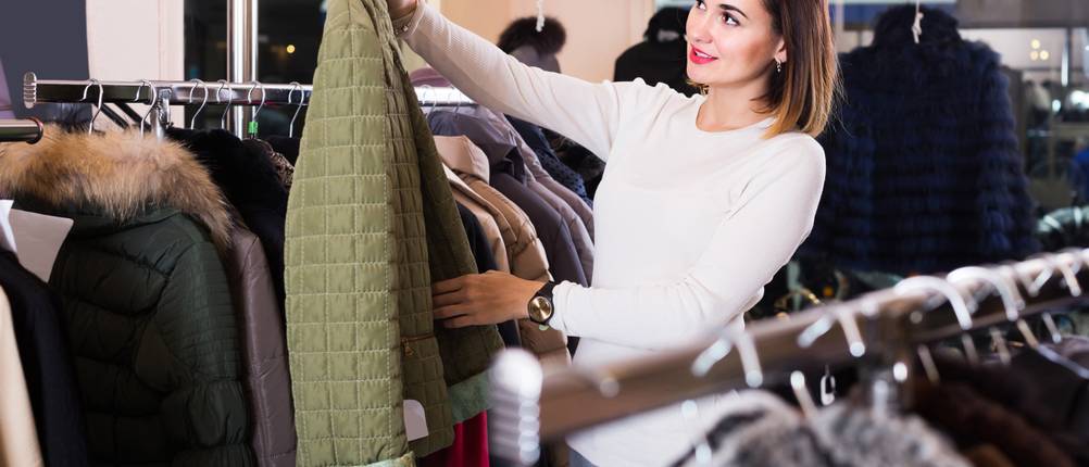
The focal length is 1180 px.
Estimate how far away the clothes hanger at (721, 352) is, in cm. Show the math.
Edges: (691, 370), (762, 370)
Actual size: about 4.7 cm
Size in pixels = 762 - 691 = 71 px
Distance = focal length * actual size / size in pixels = 1180 * 4.7 / 71 = 78.1 cm
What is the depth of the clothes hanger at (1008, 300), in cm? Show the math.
Edges: (979, 266), (1003, 361)
Actual size: about 7.8 cm
Size in pixels = sqrt((1003 - 979)^2 + (361 - 266)^2) = 98 px
Distance = focal length * actual size / size in pixels = 1180 * 7.8 / 98 = 93.9 cm
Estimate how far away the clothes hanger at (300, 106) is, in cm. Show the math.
Edges: (294, 82), (293, 137)
Actual size: about 9.6 cm
Size in pixels = sqrt((294 - 293)^2 + (137 - 82)^2) = 55 px
Distance = focal length * actual size / size in pixels = 1180 * 9.6 / 55 = 206.0 cm
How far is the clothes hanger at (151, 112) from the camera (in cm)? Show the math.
Edges: (150, 80), (151, 132)
Actual size: about 8.1 cm
Size in pixels = sqrt((151 - 150)^2 + (132 - 80)^2) = 52 px
Distance = focal length * actual size / size in pixels = 1180 * 8.1 / 52 = 183.8 cm
